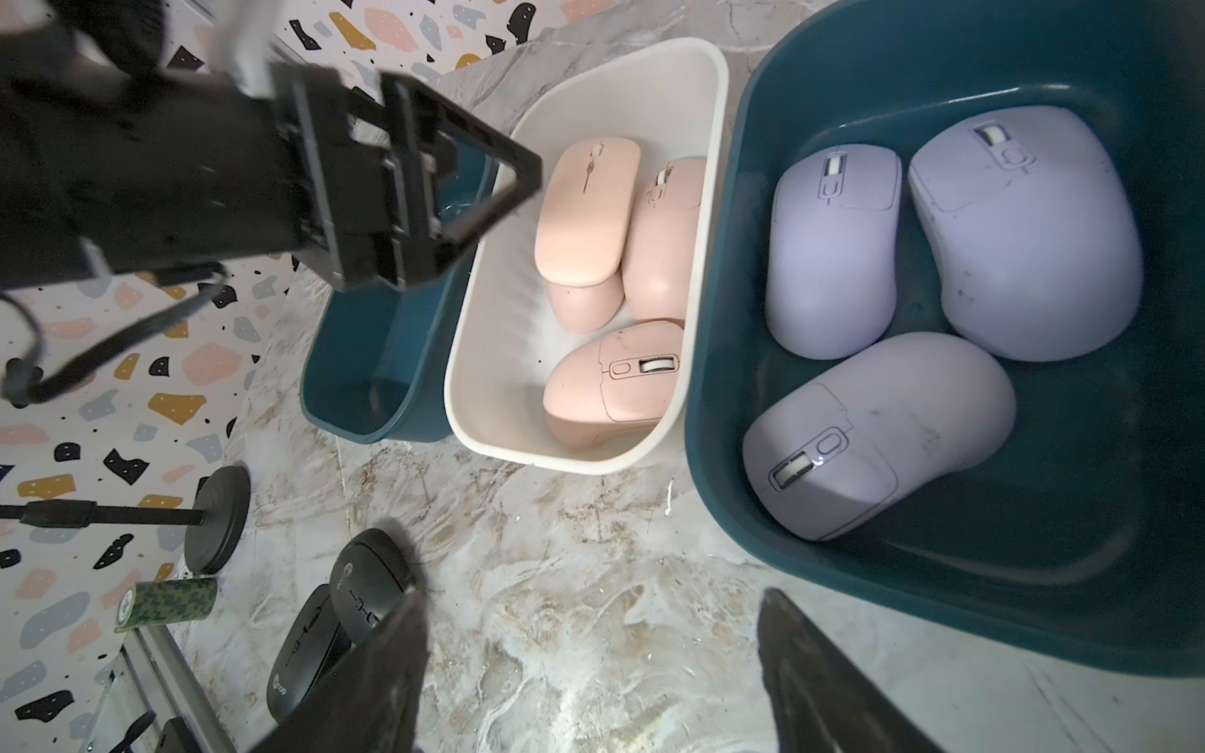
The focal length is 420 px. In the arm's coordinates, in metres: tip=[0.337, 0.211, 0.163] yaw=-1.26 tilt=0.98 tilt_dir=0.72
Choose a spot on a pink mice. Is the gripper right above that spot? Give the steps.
Pink mice: at (609, 390)
Where the gripper would land: (744, 590)
Error right in the image ~ -0.054 m
Error up in the image ~ 0.095 m
Image right, in the arm's axes = (cos(yaw), sin(yaw)) = (cos(-1.26), sin(-1.26)) = (0.306, -0.952)
Image up, in the arm's axes = (-sin(yaw), cos(yaw)) = (0.952, 0.306)
Move = error right * image right + error up * image up = -0.054 * (0.306, -0.952) + 0.095 * (0.952, 0.306) = (0.074, 0.080) m
Goal = tip + move = (0.337, 0.211) + (0.074, 0.080) = (0.411, 0.291) m
Distance to move = sqrt(0.074**2 + 0.080**2) = 0.109 m
Lined up (within 0.02 m)? 0.109 >= 0.02, so no
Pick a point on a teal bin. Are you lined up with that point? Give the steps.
Teal bin: at (1044, 550)
Where the gripper would land: (744, 590)
Error right in the image ~ 0.113 m
Error up in the image ~ 0.016 m
Image right, in the arm's axes = (cos(yaw), sin(yaw)) = (cos(-1.26), sin(-1.26)) = (0.306, -0.952)
Image up, in the arm's axes = (-sin(yaw), cos(yaw)) = (0.952, 0.306)
Move = error right * image right + error up * image up = 0.113 * (0.306, -0.952) + 0.016 * (0.952, 0.306) = (0.050, -0.103) m
Goal = tip + move = (0.337, 0.211) + (0.050, -0.103) = (0.387, 0.108) m
Distance to move = sqrt(0.050**2 + (-0.103)**2) = 0.114 m
Lined up (within 0.02 m)? 0.114 >= 0.02, so no
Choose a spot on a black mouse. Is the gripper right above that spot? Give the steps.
Black mouse: at (370, 573)
Where the gripper would land: (744, 590)
Error right in the image ~ -0.263 m
Error up in the image ~ 0.002 m
Image right, in the arm's axes = (cos(yaw), sin(yaw)) = (cos(-1.26), sin(-1.26)) = (0.306, -0.952)
Image up, in the arm's axes = (-sin(yaw), cos(yaw)) = (0.952, 0.306)
Move = error right * image right + error up * image up = -0.263 * (0.306, -0.952) + 0.002 * (0.952, 0.306) = (-0.079, 0.251) m
Goal = tip + move = (0.337, 0.211) + (-0.079, 0.251) = (0.258, 0.462) m
Distance to move = sqrt((-0.079)**2 + 0.251**2) = 0.263 m
Lined up (within 0.02 m)? 0.263 >= 0.02, so no
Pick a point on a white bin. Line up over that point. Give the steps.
White bin: at (650, 98)
Where the gripper would land: (744, 590)
Error right in the image ~ -0.015 m
Error up in the image ~ 0.280 m
Image right, in the arm's axes = (cos(yaw), sin(yaw)) = (cos(-1.26), sin(-1.26)) = (0.306, -0.952)
Image up, in the arm's axes = (-sin(yaw), cos(yaw)) = (0.952, 0.306)
Move = error right * image right + error up * image up = -0.015 * (0.306, -0.952) + 0.280 * (0.952, 0.306) = (0.262, 0.100) m
Goal = tip + move = (0.337, 0.211) + (0.262, 0.100) = (0.599, 0.311) m
Distance to move = sqrt(0.262**2 + 0.100**2) = 0.280 m
Lined up to begin with (within 0.02 m)? 0.280 >= 0.02, so no
